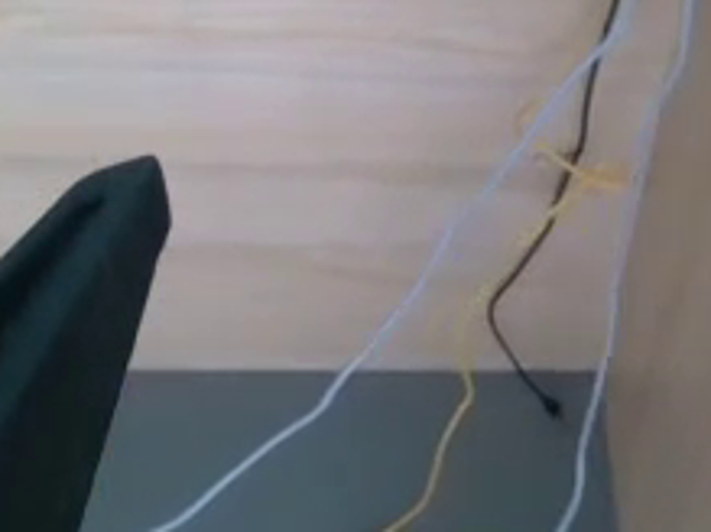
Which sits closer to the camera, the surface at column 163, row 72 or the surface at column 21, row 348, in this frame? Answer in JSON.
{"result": "surface at column 21, row 348"}

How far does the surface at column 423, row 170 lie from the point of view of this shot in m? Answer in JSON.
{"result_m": 1.005}

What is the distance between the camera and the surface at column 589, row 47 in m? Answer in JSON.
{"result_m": 0.890}

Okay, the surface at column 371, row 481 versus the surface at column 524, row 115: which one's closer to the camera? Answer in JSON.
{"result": "surface at column 524, row 115"}

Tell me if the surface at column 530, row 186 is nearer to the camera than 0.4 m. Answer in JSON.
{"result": false}

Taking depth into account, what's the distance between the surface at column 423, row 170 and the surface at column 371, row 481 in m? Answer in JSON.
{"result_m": 0.338}

